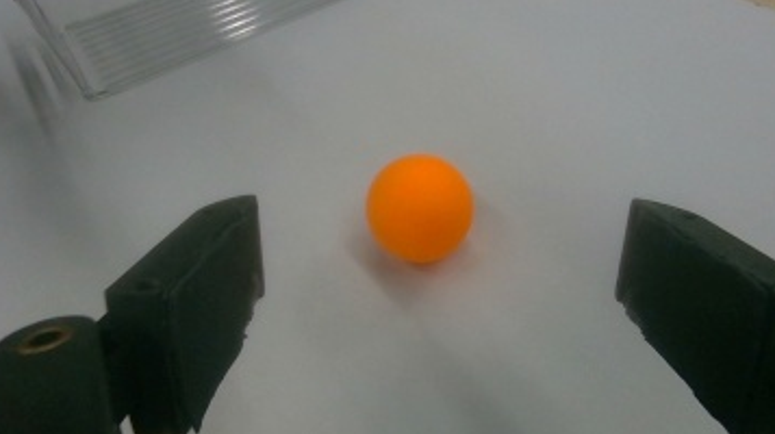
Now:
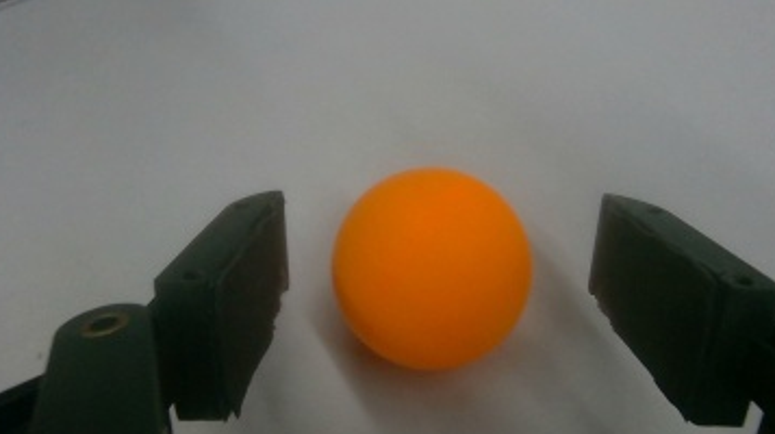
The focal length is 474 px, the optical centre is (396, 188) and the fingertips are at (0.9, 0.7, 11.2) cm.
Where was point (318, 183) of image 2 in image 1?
[348, 189]
